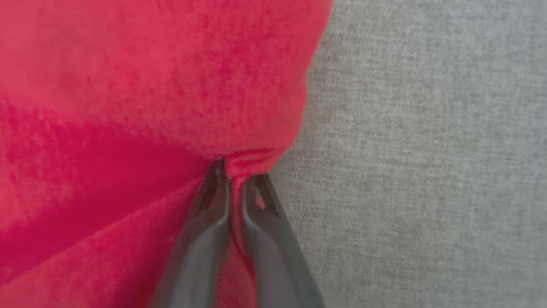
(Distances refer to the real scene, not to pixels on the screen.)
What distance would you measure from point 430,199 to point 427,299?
1.27 inches

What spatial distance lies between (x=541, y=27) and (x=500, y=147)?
0.136 ft

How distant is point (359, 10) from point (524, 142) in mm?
67

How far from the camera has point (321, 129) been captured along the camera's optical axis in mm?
103

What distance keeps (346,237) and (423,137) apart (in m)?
0.040

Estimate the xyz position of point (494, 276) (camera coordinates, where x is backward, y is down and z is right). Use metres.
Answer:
(-0.105, 0.039, 0.070)

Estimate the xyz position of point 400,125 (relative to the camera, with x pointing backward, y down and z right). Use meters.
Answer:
(-0.104, -0.009, 0.040)

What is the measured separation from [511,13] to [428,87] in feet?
0.121

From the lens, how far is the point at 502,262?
0.105m

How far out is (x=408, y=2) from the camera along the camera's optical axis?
0.105 m

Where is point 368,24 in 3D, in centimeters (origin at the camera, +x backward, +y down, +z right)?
(-10.4, -4.1, 3.0)

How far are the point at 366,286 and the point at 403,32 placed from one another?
82 mm

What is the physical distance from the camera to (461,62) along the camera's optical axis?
0.105m

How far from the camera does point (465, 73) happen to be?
0.345 ft

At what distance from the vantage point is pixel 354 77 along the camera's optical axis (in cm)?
10.4

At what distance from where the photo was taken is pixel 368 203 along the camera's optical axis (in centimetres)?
10.3

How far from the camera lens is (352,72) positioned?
0.104m

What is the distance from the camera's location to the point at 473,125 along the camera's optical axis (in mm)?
105
